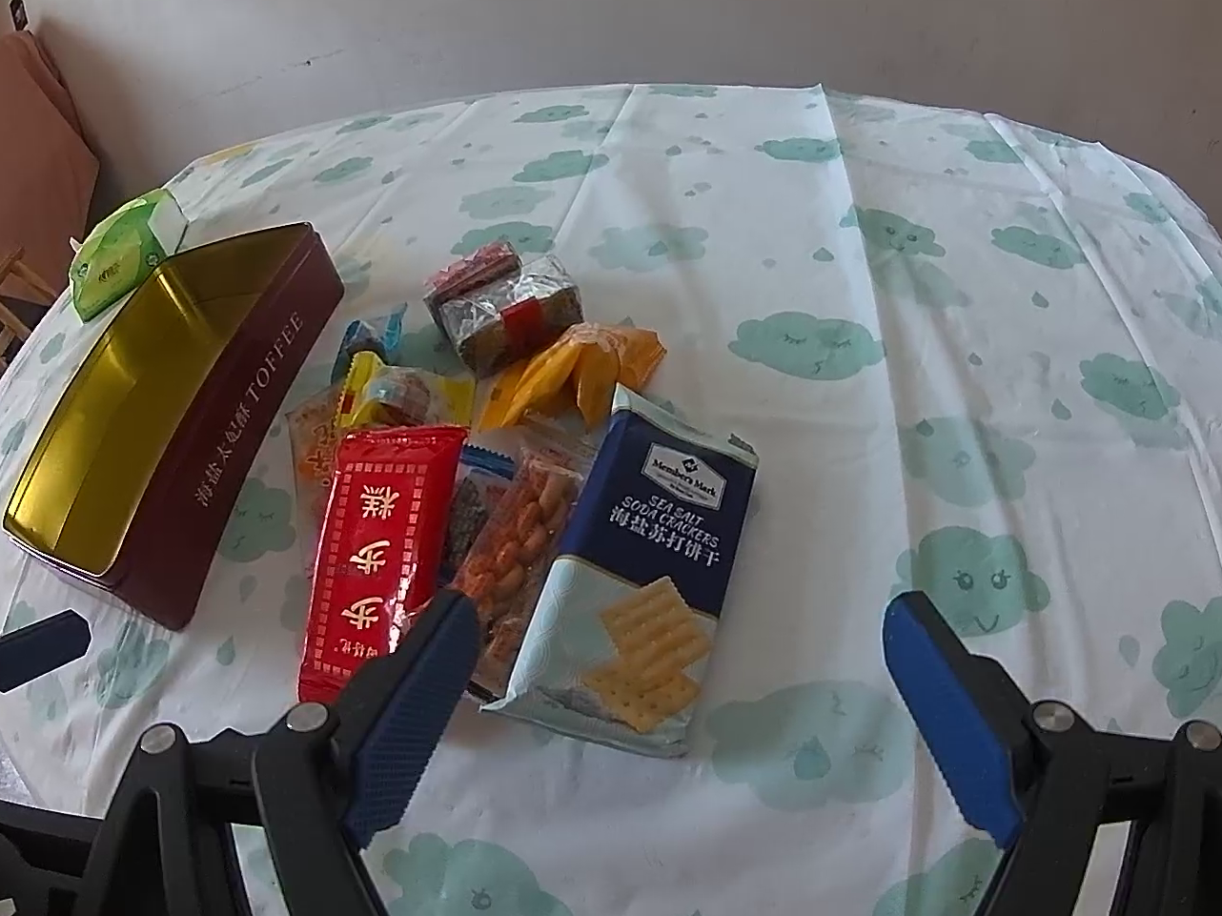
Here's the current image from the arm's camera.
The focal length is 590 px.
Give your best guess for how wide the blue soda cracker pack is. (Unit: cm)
approximately 5.5 cm
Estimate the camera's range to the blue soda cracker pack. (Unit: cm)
approximately 16.2 cm
